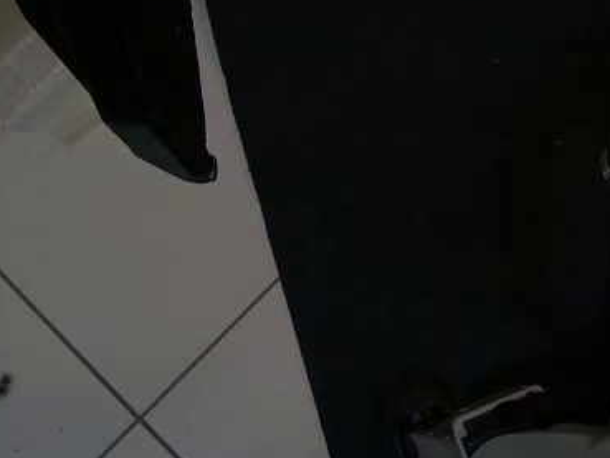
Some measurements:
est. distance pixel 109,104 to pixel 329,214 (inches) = 21.2
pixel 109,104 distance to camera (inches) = 3.3
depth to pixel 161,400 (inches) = 22.6
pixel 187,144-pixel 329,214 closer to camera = pixel 187,144
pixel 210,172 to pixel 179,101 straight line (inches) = 0.7
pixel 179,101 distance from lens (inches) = 3.7
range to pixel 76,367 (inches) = 22.7
